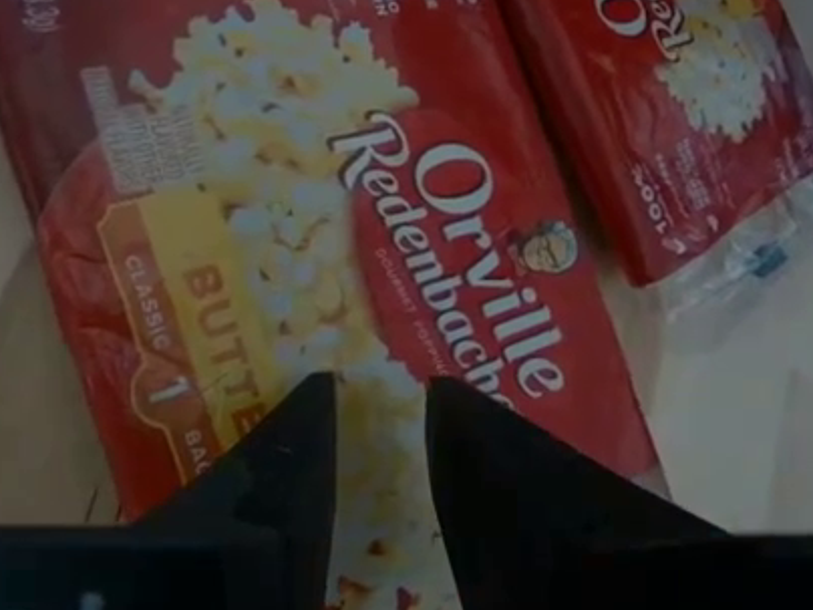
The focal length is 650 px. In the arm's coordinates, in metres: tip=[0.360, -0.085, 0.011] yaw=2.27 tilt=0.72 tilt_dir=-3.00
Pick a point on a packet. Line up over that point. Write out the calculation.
Packet: pixel (345, 309)
Spot straight below the gripper: (372, 409)
Error right in the picture: about -0.006 m
Error up in the picture: about 0.018 m
Picture right, in the arm's axes = (cos(yaw), sin(yaw)) = (cos(2.27), sin(2.27)) = (-0.644, 0.765)
Picture up, in the arm's axes = (-sin(yaw), cos(yaw)) = (-0.765, -0.644)
Move = error right * picture right + error up * picture up = -0.006 * (-0.644, 0.765) + 0.018 * (-0.765, -0.644) = (-0.010, -0.016) m
New position = tip + move = (0.360, -0.085) + (-0.010, -0.016) = (0.350, -0.101) m
Distance to move = sqrt((-0.010)^2 + (-0.016)^2) = 0.019 m
Lined up before the move (within 0.02 m)? 0.019 < 0.02, so yes
